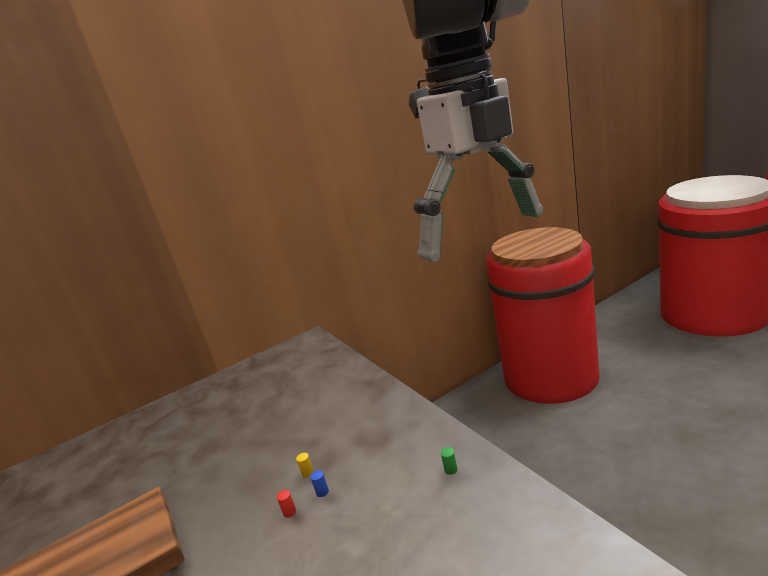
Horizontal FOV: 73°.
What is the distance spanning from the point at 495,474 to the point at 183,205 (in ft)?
4.023

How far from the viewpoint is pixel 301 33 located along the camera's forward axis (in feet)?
5.308

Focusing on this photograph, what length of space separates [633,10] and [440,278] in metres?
1.568

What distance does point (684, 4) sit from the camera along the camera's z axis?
2563mm

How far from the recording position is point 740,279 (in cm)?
212.6

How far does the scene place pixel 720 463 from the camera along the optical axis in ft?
5.388

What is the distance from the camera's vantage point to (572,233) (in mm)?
2024

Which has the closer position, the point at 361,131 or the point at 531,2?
the point at 361,131

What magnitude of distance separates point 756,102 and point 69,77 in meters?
3.044

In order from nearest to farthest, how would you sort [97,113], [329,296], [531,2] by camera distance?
[97,113] < [329,296] < [531,2]

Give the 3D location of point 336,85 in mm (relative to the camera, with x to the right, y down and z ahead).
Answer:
(-158, -675, 1715)

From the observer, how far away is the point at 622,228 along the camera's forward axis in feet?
8.873

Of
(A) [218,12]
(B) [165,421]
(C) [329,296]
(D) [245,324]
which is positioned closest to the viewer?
(B) [165,421]

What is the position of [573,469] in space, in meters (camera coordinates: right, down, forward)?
(0.645, 0.617, 1.750)

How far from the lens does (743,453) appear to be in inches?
65.29

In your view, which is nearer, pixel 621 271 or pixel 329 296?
pixel 329 296

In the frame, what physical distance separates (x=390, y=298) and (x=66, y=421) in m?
1.142

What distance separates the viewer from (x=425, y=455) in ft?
2.649

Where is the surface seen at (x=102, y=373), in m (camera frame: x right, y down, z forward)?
(-0.839, 0.255, 1.534)

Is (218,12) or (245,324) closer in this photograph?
(218,12)

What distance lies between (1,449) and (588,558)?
61.57 inches

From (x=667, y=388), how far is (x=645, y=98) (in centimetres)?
146.0

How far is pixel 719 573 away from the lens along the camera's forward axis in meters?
1.332
